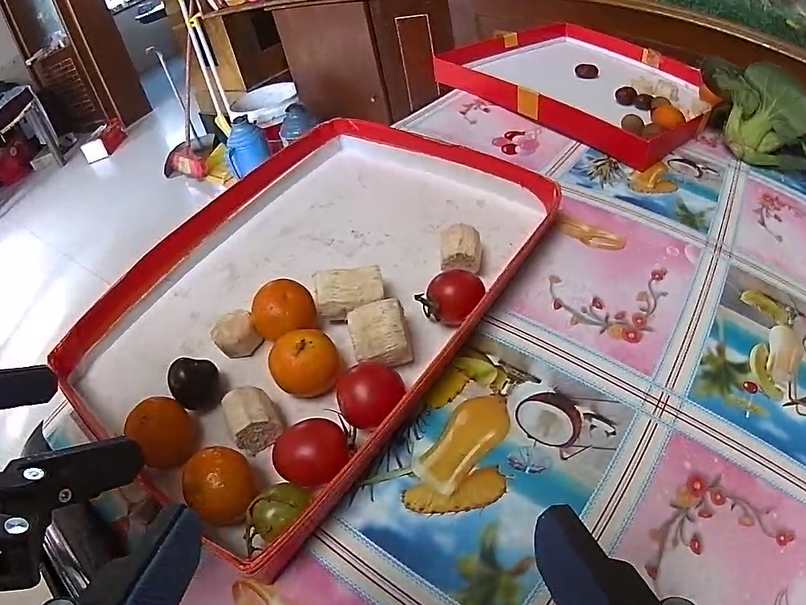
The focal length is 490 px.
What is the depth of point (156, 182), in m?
2.178
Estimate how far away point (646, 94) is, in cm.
38.0
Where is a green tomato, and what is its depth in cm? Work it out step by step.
Position in the image: (282, 502)
Opposite edges: (252, 532), (298, 486)
Size in pixels = sqrt((298 - 252)**2 + (532 - 486)**2) = 65 px
Actual size ~ 2.8 cm
Depth = focal length * actual size / size in pixels = 490 * 2.8 / 65 = 21.1 cm
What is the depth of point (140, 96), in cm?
295.8
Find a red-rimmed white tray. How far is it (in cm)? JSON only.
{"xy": [522, 72], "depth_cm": 46.0}
